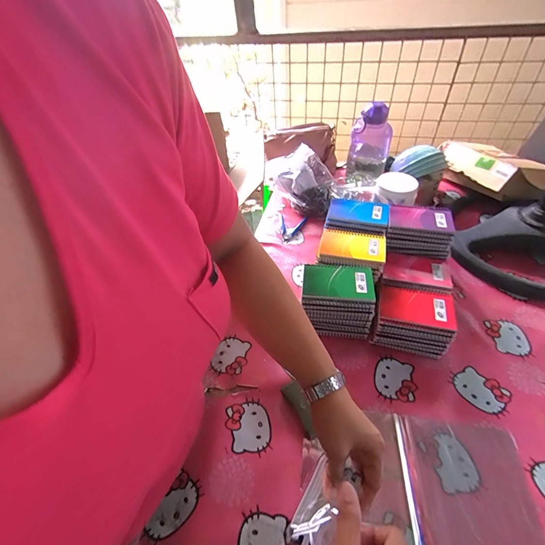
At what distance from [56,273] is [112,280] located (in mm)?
28

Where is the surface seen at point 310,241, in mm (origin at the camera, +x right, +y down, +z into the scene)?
(105, -85, 845)

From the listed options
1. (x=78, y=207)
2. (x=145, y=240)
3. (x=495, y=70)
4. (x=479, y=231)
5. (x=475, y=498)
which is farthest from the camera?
(x=495, y=70)

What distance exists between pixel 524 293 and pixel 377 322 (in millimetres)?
364

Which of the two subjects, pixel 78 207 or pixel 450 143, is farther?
pixel 450 143

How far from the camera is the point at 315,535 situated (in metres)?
0.32

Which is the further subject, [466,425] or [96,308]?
[466,425]

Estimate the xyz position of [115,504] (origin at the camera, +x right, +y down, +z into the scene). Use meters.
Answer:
(-0.108, 0.160, 0.210)

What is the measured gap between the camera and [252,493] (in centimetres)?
45.8

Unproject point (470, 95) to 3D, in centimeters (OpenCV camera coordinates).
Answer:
(60.8, -54.4, 93.7)

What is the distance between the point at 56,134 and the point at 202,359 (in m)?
0.20

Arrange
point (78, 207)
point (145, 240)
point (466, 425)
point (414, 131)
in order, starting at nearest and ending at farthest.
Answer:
point (78, 207), point (145, 240), point (466, 425), point (414, 131)

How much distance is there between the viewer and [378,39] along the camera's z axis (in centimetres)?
86.5

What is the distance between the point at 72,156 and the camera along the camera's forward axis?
164mm

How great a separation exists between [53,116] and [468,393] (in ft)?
2.19

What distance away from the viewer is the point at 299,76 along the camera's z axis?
38.62 inches

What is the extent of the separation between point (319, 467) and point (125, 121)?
1.294 ft

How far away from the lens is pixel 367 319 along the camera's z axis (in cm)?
57.1

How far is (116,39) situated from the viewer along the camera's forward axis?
18.1 centimetres

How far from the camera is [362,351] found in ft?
2.02

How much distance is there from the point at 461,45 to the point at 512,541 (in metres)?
1.10

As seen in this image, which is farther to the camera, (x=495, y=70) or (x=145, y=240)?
(x=495, y=70)

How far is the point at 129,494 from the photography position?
0.723ft
